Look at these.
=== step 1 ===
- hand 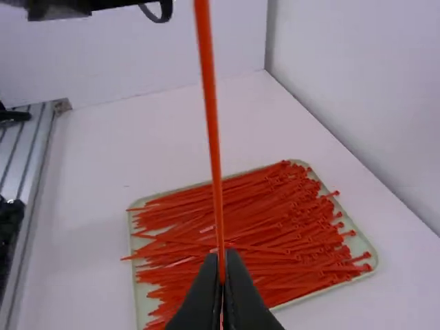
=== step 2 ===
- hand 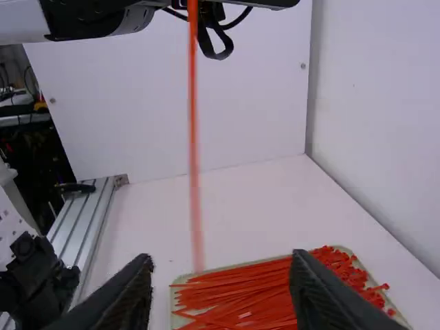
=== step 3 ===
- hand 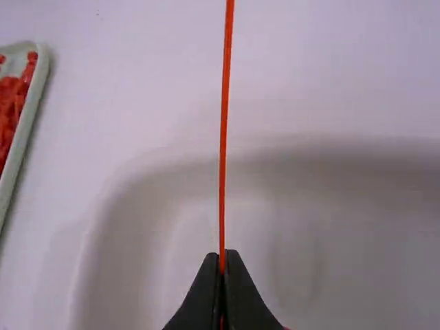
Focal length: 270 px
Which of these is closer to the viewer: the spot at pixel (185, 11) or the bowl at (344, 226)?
That would be the bowl at (344, 226).

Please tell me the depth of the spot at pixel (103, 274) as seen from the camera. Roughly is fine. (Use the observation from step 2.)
I'd say 57 cm.

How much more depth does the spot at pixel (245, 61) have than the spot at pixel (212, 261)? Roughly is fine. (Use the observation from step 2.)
Depth difference is 20 cm.

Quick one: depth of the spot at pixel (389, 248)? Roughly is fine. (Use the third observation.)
12 cm, roughly.

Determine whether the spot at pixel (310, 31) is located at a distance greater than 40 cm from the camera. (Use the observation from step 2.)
Yes.

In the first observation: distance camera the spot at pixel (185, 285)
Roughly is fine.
Maybe 40 cm.

